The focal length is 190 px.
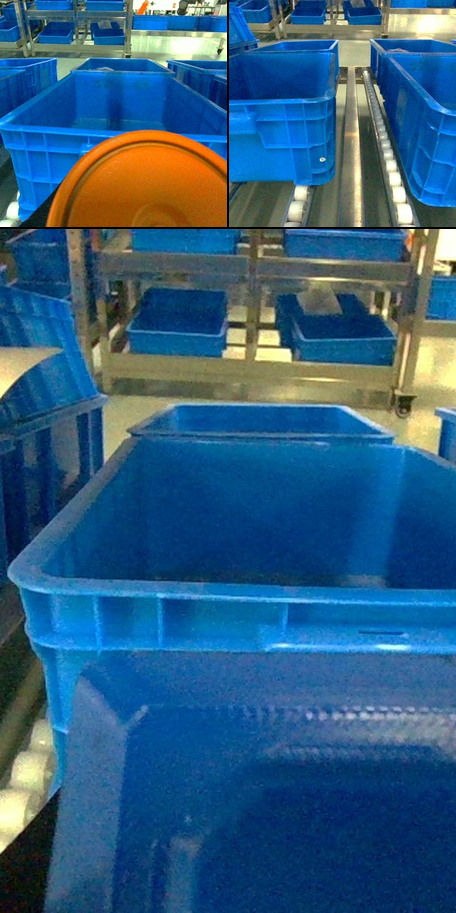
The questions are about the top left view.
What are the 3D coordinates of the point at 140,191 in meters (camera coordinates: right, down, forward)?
(0.012, 0.033, 0.081)

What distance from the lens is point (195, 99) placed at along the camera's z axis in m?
0.400

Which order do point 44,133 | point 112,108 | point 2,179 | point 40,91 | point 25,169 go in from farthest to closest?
point 40,91, point 112,108, point 2,179, point 25,169, point 44,133

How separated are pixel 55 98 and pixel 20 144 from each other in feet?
0.680

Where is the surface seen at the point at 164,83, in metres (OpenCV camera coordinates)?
(0.161, -0.096, 0.611)

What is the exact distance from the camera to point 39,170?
9.60 inches

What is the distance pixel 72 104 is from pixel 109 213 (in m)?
0.546

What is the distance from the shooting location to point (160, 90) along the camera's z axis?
0.619 meters

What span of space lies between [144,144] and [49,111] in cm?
32.8

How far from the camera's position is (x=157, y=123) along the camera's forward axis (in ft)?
2.117

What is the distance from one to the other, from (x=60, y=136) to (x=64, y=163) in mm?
40

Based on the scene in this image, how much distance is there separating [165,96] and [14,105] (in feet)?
1.548

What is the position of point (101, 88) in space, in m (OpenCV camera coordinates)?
(-0.040, -0.082, 0.619)

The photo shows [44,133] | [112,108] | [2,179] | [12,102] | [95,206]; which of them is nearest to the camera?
[95,206]

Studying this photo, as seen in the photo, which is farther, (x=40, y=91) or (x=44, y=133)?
(x=40, y=91)

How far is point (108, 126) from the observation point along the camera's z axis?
621 millimetres

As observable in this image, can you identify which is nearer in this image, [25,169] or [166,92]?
[25,169]

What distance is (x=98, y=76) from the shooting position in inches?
23.87

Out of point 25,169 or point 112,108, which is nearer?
point 25,169

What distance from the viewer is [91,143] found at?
22.2cm

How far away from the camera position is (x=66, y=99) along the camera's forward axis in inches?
20.48

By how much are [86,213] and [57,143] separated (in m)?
0.161

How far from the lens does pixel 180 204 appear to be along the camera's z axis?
0.257ft
